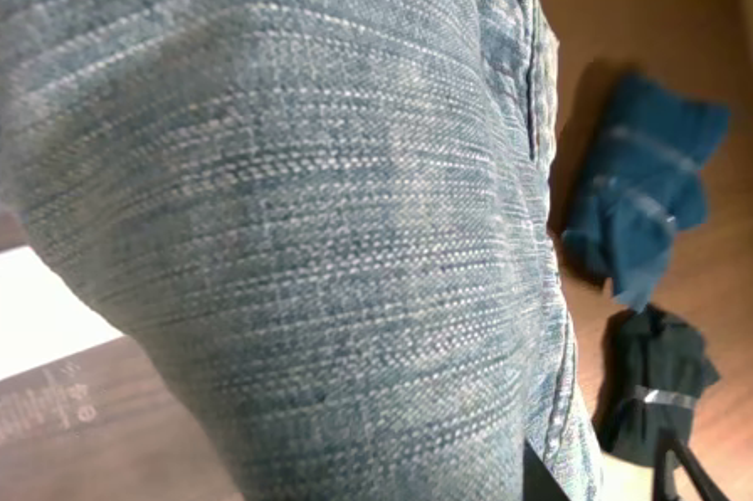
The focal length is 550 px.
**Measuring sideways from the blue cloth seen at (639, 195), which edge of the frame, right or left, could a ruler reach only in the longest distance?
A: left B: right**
A

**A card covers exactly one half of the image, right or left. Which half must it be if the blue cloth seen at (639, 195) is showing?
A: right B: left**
B

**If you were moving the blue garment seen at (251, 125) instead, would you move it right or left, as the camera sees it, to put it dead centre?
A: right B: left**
A

